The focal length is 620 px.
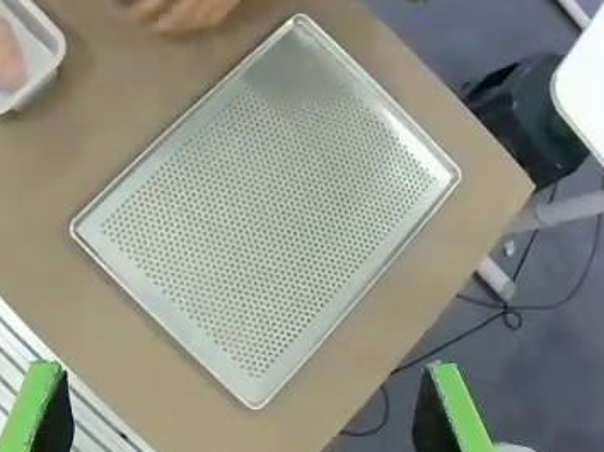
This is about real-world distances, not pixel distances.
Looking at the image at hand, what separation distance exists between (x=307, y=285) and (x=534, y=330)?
129.2 centimetres

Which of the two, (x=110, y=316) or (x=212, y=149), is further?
(x=212, y=149)

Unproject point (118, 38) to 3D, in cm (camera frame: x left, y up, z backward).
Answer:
(22.5, 23.3, -71.8)

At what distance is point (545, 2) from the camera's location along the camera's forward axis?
198.3cm

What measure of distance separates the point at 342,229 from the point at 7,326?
18.38 inches

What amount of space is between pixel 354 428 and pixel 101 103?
1.240m

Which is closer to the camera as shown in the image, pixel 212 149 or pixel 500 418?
pixel 212 149

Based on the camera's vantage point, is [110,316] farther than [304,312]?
No

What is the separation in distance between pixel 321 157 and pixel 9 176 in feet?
1.244

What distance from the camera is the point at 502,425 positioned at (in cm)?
172.6

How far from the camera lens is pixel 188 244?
2.323 feet

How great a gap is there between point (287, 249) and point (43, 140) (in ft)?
1.047

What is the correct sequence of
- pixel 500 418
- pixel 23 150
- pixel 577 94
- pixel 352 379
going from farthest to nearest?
pixel 500 418
pixel 577 94
pixel 352 379
pixel 23 150

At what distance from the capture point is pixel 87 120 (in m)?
0.696

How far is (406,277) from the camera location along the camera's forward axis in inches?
30.40

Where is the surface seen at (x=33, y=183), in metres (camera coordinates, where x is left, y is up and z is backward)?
(0.312, 0.049, -0.672)

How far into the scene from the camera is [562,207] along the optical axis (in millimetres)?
1235

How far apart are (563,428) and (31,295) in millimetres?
1695

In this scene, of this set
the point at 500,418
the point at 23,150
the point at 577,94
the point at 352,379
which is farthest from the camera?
the point at 500,418

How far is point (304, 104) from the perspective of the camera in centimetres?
76.6

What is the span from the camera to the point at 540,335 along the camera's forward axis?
1.791m

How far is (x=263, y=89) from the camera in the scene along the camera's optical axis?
754 millimetres

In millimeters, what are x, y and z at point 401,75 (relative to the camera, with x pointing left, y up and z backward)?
(-136, 200, -809)
